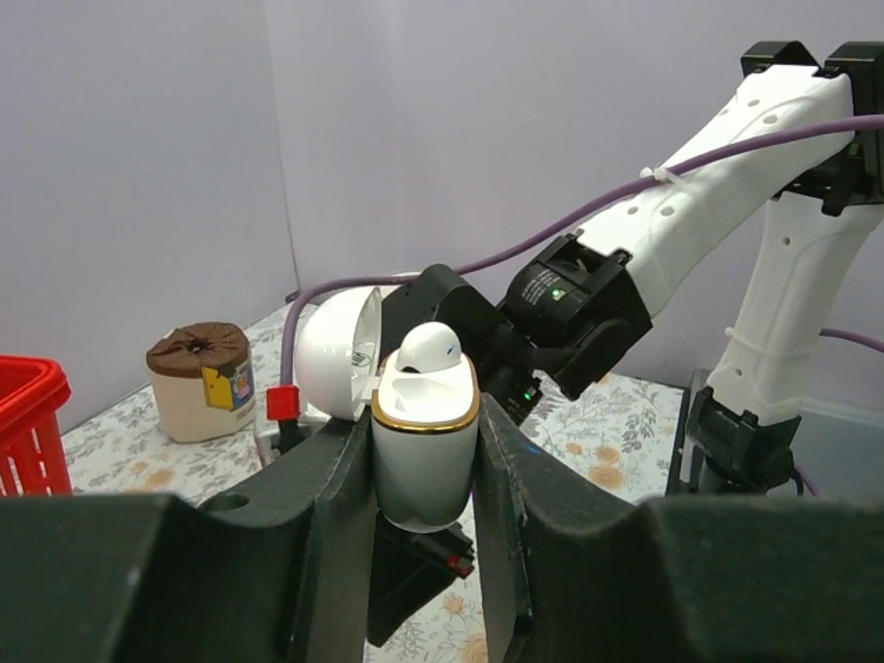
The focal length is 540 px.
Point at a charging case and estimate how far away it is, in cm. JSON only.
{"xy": [424, 413], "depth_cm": 10.8}
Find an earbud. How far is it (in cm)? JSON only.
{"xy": [431, 346], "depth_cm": 13.0}
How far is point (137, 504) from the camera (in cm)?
3.4
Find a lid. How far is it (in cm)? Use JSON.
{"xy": [339, 341], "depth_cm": 10.4}
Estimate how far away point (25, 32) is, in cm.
59.7
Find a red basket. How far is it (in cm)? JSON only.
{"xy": [35, 390], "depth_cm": 35.1}
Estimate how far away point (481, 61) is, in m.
0.753
